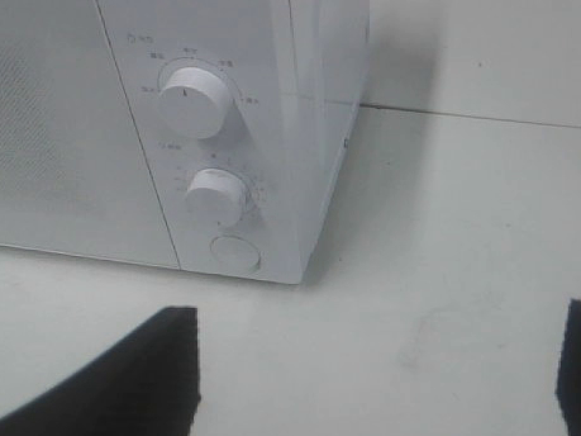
- What's the remaining forward stroke to the microwave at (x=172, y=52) in cm?
- approx. 24.0cm
- What's the forward offset of the round button at (x=195, y=102) from the fingertips along the tool axis in cm?
- approx. 22.9cm
- Is the microwave sitting left or right of the fingertips?
- left
- Looking at the image, how far left or right of the fingertips is the round button at (x=195, y=102) in cm?
- left: 9.2cm
- Would the jaws have to travel up or down in the wrist-cam image to be aimed directly at the microwave?
- up
